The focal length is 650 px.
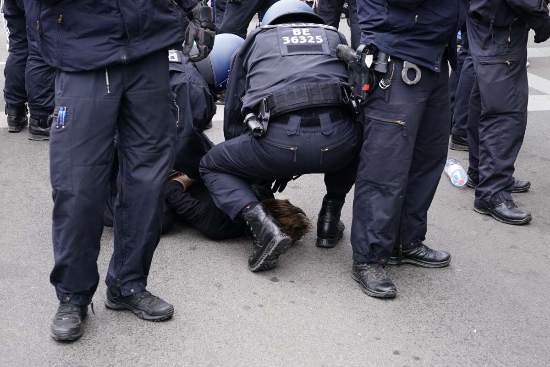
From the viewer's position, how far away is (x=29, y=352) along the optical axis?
105 inches

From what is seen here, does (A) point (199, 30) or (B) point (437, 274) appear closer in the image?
(A) point (199, 30)

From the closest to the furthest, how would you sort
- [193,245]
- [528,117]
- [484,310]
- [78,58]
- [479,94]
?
[78,58] < [484,310] < [193,245] < [479,94] < [528,117]

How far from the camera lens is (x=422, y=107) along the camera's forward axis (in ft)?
10.3

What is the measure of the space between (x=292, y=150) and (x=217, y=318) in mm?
931

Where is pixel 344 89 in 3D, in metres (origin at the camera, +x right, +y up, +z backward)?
(0.36, 0.49, -3.37)

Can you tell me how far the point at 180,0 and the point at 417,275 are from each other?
187 centimetres

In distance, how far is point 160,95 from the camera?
9.12ft

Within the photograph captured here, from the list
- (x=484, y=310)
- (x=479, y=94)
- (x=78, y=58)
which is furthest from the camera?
(x=479, y=94)

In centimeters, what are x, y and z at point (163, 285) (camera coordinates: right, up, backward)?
(-56, -51, -327)

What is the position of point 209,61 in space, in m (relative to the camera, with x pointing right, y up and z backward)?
(-0.44, 0.81, -4.30)

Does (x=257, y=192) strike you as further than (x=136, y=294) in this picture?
Yes

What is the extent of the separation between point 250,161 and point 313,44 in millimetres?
731

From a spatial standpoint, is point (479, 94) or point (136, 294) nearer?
point (136, 294)

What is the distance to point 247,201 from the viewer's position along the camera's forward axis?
3465mm

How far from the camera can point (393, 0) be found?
295cm

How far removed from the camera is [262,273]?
11.3 feet

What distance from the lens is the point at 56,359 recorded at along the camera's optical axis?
2.63m

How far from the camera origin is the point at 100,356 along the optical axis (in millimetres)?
2664

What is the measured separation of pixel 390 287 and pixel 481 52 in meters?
1.85

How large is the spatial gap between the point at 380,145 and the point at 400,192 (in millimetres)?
261

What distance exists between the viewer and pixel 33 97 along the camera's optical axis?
540 cm

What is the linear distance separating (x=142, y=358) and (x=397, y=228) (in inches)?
56.5
